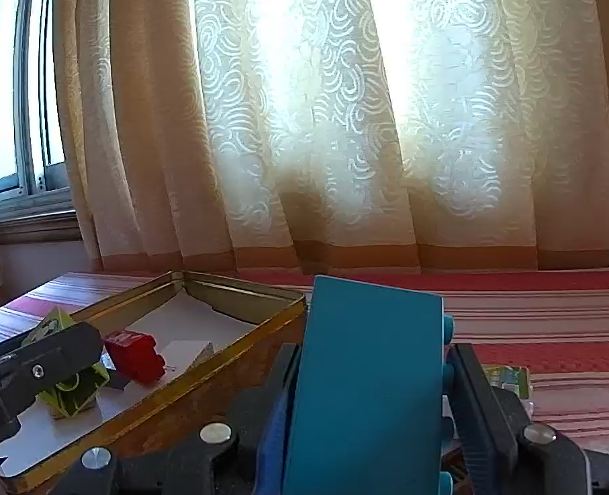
[request] Which is the far one, point column 56, row 302 or point column 593, row 23? Answer in a sentence.
[reply] Measured from the camera, the farther of point column 56, row 302 and point column 593, row 23 is point column 56, row 302.
[request] Estimate depth: point column 477, row 191. Answer in a sentence.
[reply] Looking through the camera, point column 477, row 191 is about 0.452 m away.
[request] what is distance between point column 477, row 191 and point column 454, row 244
Answer in a sentence.
[reply] Measured point to point, point column 477, row 191 and point column 454, row 244 are 0.076 m apart.
[request] What's the distance from my viewpoint to point column 575, row 101? Answer in a sentence.
[reply] Relative to the camera, point column 575, row 101 sits at a depth of 0.381 m.
